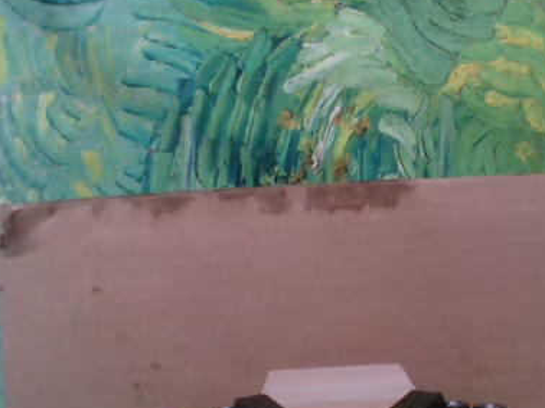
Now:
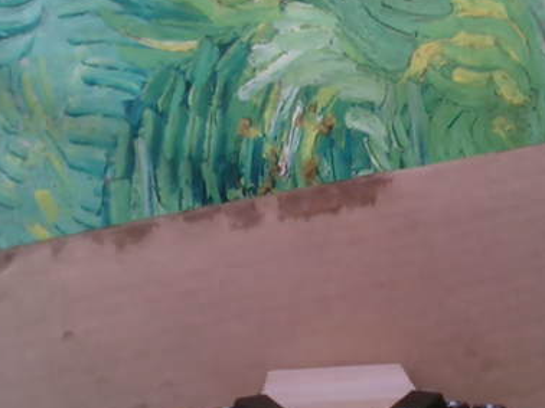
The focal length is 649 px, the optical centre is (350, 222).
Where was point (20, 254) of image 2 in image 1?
[63, 208]
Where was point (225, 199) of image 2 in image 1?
[257, 184]
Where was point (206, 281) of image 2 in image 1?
[231, 257]
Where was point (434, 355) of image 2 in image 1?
[432, 355]
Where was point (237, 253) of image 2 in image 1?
[263, 235]
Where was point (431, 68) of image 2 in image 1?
[467, 87]
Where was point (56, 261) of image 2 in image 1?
[95, 220]
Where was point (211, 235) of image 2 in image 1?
[241, 215]
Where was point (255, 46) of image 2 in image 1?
[306, 44]
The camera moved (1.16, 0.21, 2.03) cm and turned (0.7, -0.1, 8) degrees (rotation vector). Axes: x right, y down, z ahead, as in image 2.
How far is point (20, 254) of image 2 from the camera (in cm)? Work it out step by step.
Same point in image 1: (63, 208)
Lens distortion: small
Corrected for the turn = (63, 208) rotated by (-0.7, 0.1, -8) degrees = (66, 256)
Disparity in x = 66 − 20 = 46 px
Pixels from centre = 66 − 350 = -284 px
Depth = (focal length × move right − pixels from centre × move ahead) ÷ disparity = (649 × 1.16 − (-284) × 2.03) ÷ 46 = (752.84 − (-576.52)) ÷ 46 = 1329.36 ÷ 46 = 28.9 cm
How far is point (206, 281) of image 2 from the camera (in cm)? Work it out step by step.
Same point in image 1: (231, 257)
Lens distortion: small
Corrected for the turn = (231, 257) rotated by (-0.7, 0.1, -8) degrees = (239, 281)
Disparity in x = 239 − 206 = 33 px
Pixels from centre = 239 − 350 = -111 px
Depth = (focal length × move right − pixels from centre × move ahead) ÷ disparity = (649 × 1.16 − (-111) × 2.03) ÷ 33 = (752.84 − (-225.33)) ÷ 33 = 978.17 ÷ 33 = 29.6 cm
